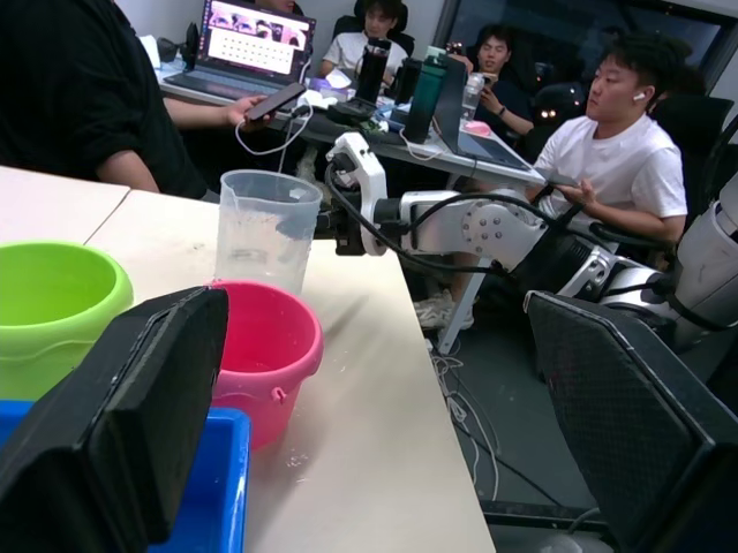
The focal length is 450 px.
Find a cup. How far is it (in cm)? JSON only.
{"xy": [270, 210], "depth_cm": 37.6}
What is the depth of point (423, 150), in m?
1.049
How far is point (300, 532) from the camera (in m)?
0.288
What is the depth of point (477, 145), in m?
1.174
